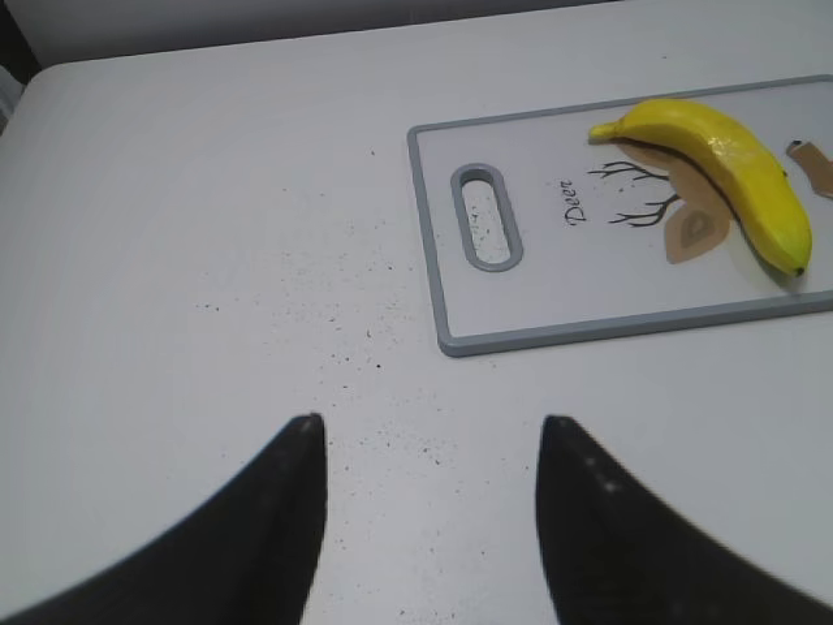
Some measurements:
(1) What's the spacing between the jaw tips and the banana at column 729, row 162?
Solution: Around 405 millimetres, I'd say.
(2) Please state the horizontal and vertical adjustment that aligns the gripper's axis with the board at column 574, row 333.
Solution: You'd move 90 millimetres right and 87 millimetres down.
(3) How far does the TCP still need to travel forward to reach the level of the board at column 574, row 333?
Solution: Roughly 255 millimetres.
